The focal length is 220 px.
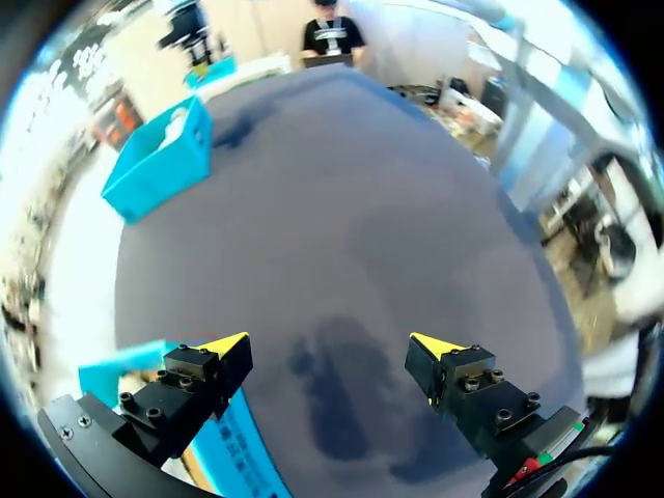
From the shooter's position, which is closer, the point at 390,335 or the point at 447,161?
the point at 390,335

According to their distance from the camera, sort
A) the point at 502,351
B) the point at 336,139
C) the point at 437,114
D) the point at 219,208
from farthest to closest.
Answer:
the point at 437,114
the point at 336,139
the point at 219,208
the point at 502,351

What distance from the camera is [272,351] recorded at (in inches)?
11.25

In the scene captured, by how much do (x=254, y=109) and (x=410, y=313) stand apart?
0.757 m

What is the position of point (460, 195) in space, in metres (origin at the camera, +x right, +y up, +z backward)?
(0.263, 0.118, -0.380)

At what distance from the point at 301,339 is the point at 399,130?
52.7 cm

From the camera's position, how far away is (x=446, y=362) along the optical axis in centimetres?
6.9

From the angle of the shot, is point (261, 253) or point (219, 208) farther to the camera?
point (219, 208)

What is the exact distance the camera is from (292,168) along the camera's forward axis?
439mm

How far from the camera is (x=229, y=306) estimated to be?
31.8 centimetres

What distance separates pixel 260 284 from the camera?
0.331m

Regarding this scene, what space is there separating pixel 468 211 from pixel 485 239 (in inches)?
2.56

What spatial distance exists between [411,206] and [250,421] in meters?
0.440

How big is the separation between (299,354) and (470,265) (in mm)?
307

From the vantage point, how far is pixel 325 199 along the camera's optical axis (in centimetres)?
39.3

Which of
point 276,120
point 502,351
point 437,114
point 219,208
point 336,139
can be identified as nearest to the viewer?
point 502,351

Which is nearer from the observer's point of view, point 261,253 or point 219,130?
point 261,253

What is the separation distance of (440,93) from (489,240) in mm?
2522

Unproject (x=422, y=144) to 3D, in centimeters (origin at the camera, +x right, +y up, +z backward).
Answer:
(22.3, 26.4, -45.2)

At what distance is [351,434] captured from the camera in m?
0.226

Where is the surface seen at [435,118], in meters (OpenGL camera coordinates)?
(1.061, 1.371, -1.739)

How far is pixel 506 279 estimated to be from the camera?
0.299 meters

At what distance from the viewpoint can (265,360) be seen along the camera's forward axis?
0.280 meters
